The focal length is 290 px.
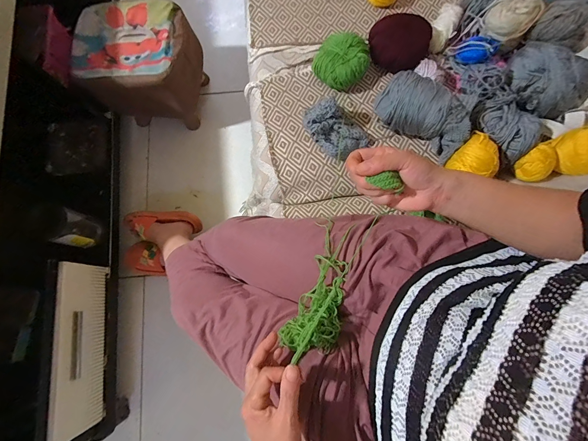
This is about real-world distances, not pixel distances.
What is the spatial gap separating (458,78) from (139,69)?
2.298 feet

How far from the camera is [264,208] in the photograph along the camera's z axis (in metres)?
0.57

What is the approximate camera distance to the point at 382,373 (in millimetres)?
322

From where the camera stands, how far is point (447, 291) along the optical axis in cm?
31.7

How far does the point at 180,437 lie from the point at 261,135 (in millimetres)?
849

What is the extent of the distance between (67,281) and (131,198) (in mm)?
311

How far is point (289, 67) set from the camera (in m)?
0.54

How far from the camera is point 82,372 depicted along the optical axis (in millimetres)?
618

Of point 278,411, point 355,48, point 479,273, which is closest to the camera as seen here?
point 278,411

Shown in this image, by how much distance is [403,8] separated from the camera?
1.880 ft

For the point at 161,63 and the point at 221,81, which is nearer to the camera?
the point at 161,63

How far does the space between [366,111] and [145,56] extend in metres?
0.56

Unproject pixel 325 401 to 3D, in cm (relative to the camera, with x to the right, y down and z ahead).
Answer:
(3.8, 22.2, 35.5)

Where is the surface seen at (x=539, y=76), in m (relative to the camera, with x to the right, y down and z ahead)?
(0.401, -0.235, 0.473)

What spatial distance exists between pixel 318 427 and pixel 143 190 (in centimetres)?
80.1

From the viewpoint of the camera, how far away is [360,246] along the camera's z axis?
411mm

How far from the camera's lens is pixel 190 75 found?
824mm

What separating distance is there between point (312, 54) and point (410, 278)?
0.45 meters

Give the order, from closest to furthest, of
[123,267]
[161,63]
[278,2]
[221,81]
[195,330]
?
[195,330]
[278,2]
[161,63]
[123,267]
[221,81]

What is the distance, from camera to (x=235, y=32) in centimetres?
101.4

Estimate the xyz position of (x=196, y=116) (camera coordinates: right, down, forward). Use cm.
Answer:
(-31.5, -33.6, 93.5)

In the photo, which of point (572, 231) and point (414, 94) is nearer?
point (572, 231)

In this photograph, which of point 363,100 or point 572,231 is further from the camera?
point 363,100
